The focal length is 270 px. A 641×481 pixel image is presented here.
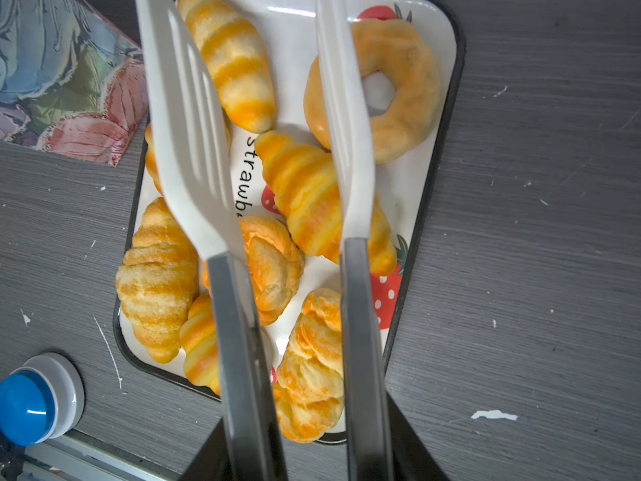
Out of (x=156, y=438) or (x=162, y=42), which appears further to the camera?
(x=156, y=438)

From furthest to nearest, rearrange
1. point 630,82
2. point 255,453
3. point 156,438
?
1. point 156,438
2. point 630,82
3. point 255,453

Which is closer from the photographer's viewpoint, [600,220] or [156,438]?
[600,220]

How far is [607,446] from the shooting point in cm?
21.3

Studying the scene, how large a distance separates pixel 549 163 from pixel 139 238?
0.344 m

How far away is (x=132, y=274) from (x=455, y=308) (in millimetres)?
273

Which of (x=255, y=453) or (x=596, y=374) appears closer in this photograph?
(x=255, y=453)

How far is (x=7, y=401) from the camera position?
269mm

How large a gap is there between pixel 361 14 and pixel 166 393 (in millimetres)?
388

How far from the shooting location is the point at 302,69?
24.5 centimetres

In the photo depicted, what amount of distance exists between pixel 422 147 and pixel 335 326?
0.152 metres

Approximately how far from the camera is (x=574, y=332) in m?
0.215

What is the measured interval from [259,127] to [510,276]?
0.240 m

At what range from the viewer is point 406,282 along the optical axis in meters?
0.221

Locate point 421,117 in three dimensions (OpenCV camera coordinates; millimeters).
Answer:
(75, -86, 204)

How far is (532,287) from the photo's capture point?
22.0 cm

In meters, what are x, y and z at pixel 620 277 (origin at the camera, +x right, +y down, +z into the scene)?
(0.228, 0.027, 0.210)

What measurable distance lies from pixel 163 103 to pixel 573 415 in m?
0.326

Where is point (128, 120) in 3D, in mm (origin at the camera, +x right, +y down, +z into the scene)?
(-191, -112, 265)

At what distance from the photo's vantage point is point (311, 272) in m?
0.247

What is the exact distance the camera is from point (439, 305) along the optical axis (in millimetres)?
232

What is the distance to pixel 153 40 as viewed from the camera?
7.1 centimetres

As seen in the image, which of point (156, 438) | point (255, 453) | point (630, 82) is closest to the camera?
point (255, 453)
